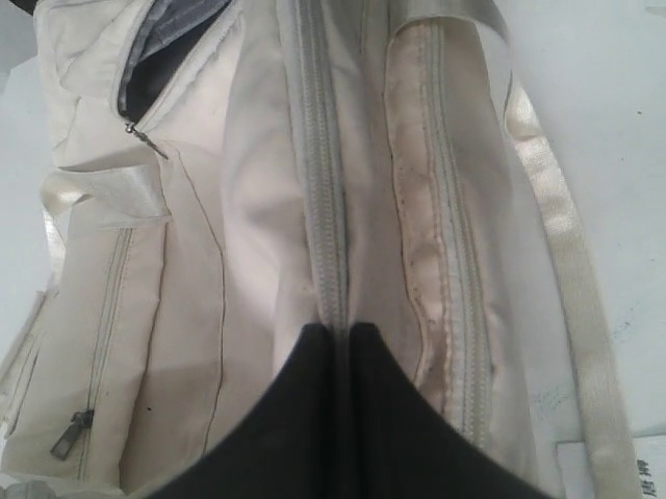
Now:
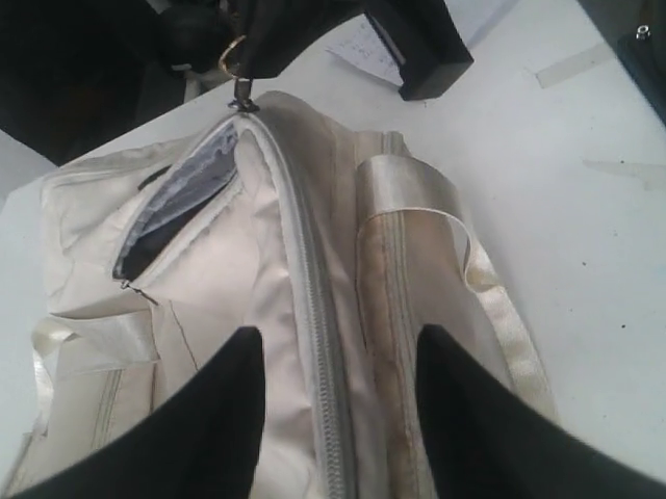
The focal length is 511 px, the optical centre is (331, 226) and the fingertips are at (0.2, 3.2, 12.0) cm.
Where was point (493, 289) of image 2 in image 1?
[534, 140]
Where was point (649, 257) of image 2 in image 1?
out of view
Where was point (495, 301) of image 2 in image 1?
[535, 155]
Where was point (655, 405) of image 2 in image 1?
out of view
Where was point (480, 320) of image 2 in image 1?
[517, 176]
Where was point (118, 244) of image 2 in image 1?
[119, 65]
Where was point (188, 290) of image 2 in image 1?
[197, 131]
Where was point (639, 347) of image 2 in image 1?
out of view
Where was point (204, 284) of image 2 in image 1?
[214, 123]
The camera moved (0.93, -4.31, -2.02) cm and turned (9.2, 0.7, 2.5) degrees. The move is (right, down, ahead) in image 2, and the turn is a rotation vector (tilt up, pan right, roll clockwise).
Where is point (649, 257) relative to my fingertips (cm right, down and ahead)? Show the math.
In image 1: out of view, so can't triangulate
Depth ~ 28.5 cm
Right of the camera ~ 17.5 cm
Down from the camera ~ 1.7 cm
From the fingertips = (right, down, depth) - fingertips = (17.5, 1.7, 28.5) - (0.2, 3.2, 12.0) = (17.3, -1.5, 16.5) cm
Would closing now pinch that exact spot? no
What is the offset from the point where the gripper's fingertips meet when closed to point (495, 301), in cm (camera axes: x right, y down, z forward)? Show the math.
In image 1: (535, 155)
Lens distortion: small
With the camera's turn undone = (535, 155) rotated by (-9.2, -0.7, -2.5) degrees = (524, 229)
Parallax in y = 229 - 301 = -72 px
Pixels from centre = 229 - 226 = 3 px
Depth = (focal length * move down - pixels from centre * move ahead) / parallax = (511 * (-4.31) - 3 * (-2.02)) / (-72) = (-2202.41 - (-6.06)) / (-72) = -2196.35 / (-72) = 30.5 cm
Right of the camera = (x - centre x) * depth / focal length = (495 - 331) * 30.5 / 511 = 9.8 cm
Down from the camera = (y - centre y) * depth / focal length = (301 - 226) * 30.5 / 511 = 4.5 cm
From the fingertips = (right, down, depth) - fingertips = (9.8, 4.5, 30.5) - (0.2, 3.2, 12.0) = (9.6, 1.3, 18.5) cm
Would closing now pinch that exact spot? no
